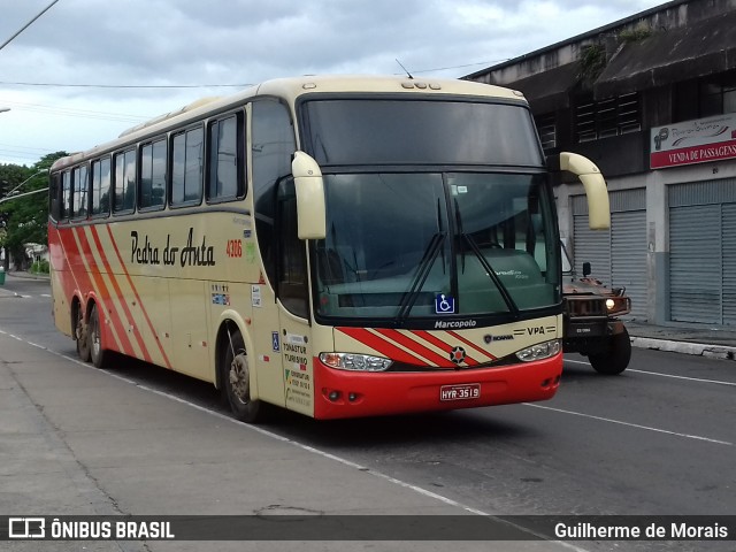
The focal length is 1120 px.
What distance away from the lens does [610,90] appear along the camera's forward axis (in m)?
26.0

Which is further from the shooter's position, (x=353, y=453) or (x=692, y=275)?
(x=692, y=275)

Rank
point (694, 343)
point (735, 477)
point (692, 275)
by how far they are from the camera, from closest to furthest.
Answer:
point (735, 477) → point (694, 343) → point (692, 275)

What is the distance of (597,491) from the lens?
824 centimetres

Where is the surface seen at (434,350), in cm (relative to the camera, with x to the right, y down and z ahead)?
(58, 65, 980)

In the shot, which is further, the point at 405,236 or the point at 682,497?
the point at 405,236

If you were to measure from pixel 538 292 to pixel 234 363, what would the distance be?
3.44m

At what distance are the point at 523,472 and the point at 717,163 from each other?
17363 millimetres

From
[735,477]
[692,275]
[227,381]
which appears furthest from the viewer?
[692,275]

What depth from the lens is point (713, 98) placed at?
25094mm

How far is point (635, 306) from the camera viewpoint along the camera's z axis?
27.8 meters

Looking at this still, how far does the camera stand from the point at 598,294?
1573 centimetres

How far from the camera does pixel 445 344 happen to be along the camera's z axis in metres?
9.84

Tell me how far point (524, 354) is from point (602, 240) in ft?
64.6

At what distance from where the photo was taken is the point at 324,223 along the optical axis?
30.2 feet

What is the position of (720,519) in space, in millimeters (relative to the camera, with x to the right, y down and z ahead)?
(2328, 1606, 7379)

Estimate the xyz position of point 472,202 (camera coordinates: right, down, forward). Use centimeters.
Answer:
(94, -66, 1010)

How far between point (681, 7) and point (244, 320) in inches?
705

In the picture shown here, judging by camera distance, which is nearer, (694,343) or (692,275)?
(694,343)

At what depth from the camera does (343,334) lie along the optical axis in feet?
31.8

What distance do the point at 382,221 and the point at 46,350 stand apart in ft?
43.9

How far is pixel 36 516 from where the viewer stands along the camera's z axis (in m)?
7.28

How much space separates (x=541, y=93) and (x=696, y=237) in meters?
6.52
